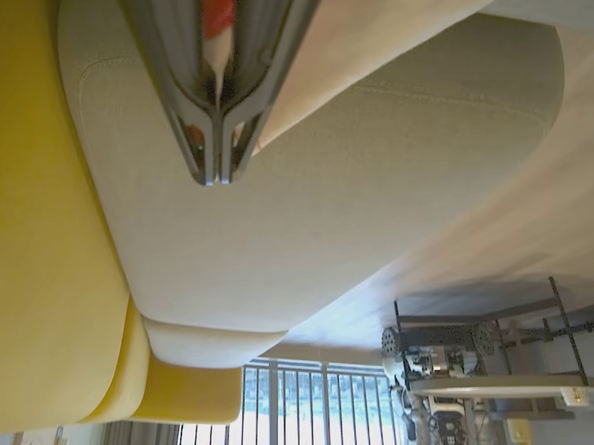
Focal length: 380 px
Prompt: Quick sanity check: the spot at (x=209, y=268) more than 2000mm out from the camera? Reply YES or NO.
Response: NO

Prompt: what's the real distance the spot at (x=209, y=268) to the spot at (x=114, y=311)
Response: Roughly 361mm in a straight line.

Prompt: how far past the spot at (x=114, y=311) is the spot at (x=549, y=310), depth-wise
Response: 1350mm behind.

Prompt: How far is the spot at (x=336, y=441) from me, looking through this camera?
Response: Estimated at 2942mm.

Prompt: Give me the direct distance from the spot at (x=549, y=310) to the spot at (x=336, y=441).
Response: Straight line: 1704mm.

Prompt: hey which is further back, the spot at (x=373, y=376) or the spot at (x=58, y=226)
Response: The spot at (x=373, y=376) is the farther one.

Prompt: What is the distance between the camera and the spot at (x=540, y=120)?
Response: It's 479mm away.

